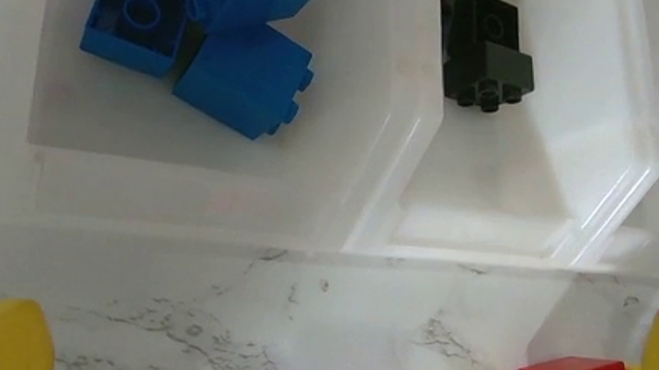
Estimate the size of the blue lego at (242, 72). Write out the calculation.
Physical span ≈ 4.3 cm
Opposite edges: (201, 48), (298, 106)
Span in pixels = √((298 − 201)² + (106 − 48)²) = 113 px
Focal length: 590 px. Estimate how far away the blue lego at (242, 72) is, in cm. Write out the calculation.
Depth = focal length × physical span ÷ span in pixels = 590 × 4.3 ÷ 113 = 22.5 cm
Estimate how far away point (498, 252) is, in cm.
25.6
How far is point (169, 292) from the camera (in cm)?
21.8
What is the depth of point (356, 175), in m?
0.206
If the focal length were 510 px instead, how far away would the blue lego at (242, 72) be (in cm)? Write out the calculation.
Depth = focal length × physical span ÷ span in pixels = 510 × 4.3 ÷ 113 = 19.4 cm
